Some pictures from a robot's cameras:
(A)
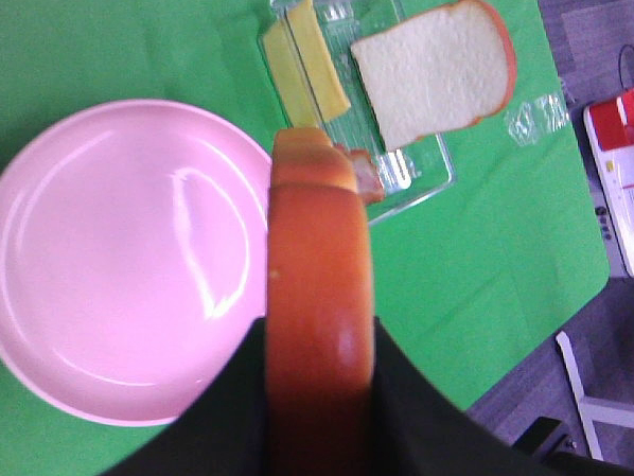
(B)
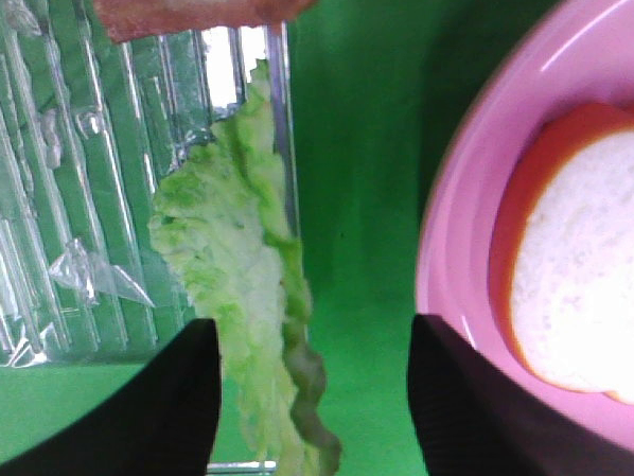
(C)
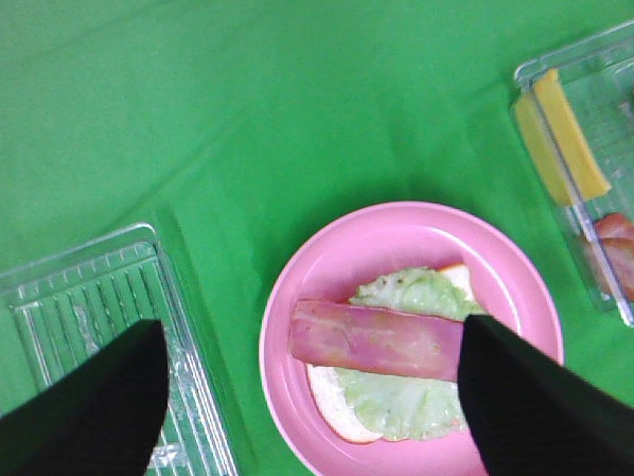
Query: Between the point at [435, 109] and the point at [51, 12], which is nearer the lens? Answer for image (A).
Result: point at [51, 12]
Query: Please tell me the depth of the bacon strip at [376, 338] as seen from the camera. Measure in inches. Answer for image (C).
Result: 14.4
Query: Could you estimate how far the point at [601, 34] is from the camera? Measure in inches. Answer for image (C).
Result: 15.9
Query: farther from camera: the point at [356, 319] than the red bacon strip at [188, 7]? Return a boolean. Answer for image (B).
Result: True
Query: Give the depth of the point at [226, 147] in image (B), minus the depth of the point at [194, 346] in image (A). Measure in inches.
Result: -8.0
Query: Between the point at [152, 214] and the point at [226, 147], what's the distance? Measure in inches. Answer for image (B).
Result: 1.4
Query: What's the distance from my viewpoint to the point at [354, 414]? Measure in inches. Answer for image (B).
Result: 8.4
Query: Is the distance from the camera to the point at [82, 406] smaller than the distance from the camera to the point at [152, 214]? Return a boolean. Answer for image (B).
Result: False
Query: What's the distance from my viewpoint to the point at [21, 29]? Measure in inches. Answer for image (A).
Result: 12.8
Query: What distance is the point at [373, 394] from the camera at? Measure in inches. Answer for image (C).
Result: 14.6
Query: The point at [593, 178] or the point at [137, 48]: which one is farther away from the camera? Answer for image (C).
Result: point at [137, 48]
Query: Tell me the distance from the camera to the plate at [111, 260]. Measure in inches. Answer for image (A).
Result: 13.2
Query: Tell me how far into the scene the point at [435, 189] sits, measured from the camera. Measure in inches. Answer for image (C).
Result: 16.0
